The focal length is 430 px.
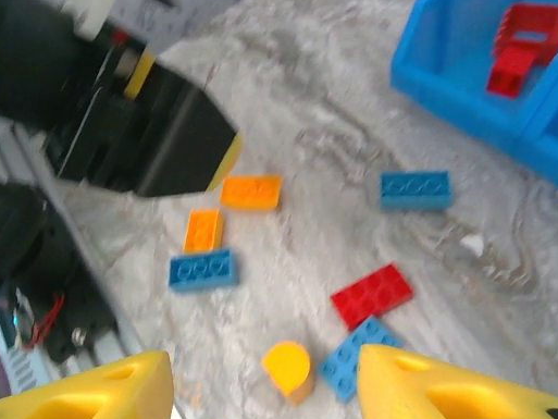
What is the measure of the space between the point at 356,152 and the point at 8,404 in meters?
0.434

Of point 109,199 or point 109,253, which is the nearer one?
point 109,253

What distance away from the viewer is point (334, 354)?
343mm

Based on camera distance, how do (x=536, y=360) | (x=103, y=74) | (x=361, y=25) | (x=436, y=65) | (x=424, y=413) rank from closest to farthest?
1. (x=424, y=413)
2. (x=103, y=74)
3. (x=536, y=360)
4. (x=436, y=65)
5. (x=361, y=25)

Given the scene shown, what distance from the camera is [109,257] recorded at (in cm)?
46.1

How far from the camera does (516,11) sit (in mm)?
494

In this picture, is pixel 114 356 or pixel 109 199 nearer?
pixel 114 356

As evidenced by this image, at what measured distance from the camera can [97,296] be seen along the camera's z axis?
1.397 ft

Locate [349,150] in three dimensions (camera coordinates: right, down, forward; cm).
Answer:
(7.8, -6.5, 47.4)

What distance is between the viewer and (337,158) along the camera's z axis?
471mm

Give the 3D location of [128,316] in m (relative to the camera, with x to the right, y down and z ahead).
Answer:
(-0.150, 0.106, 0.417)

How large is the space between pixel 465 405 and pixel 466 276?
32.8 centimetres

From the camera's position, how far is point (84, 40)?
6.91 inches

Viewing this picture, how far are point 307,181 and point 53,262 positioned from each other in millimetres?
274

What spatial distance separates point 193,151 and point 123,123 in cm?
3.6

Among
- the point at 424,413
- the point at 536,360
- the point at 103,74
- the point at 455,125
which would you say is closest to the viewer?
the point at 424,413

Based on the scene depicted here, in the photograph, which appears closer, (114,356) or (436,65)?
(114,356)

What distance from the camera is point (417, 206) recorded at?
40.9 centimetres

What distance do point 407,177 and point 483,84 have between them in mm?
164

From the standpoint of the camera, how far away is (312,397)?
1.132 feet

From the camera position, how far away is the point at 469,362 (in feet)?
1.105

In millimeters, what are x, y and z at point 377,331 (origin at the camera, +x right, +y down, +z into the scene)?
(79, 98, 346)

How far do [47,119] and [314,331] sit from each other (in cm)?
27.7
